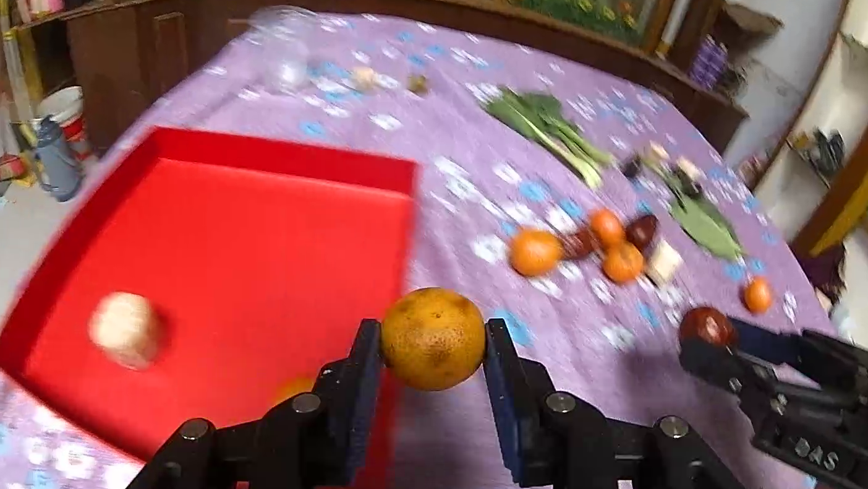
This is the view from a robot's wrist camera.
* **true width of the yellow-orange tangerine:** 2.9 cm
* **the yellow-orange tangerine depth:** 9.9 cm
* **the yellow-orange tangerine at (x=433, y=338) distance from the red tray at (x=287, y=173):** 22.5 cm
